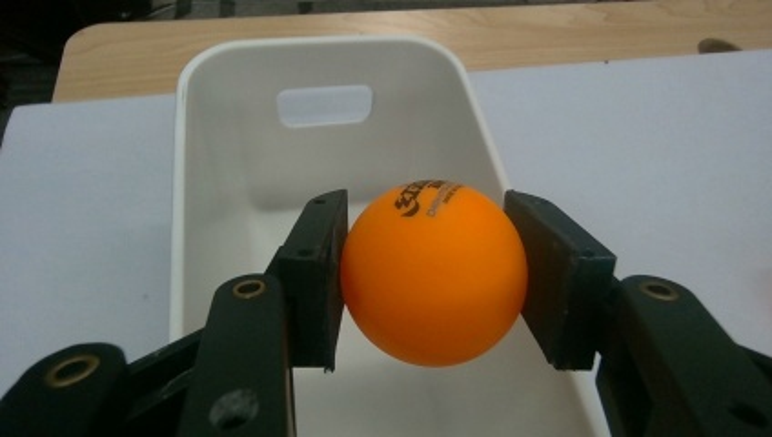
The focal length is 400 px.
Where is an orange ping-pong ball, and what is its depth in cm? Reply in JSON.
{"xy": [434, 274], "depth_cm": 7.7}
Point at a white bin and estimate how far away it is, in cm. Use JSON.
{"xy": [226, 144], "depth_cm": 16.5}
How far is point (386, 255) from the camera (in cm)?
8.0
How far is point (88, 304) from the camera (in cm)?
18.5
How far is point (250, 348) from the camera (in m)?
0.06
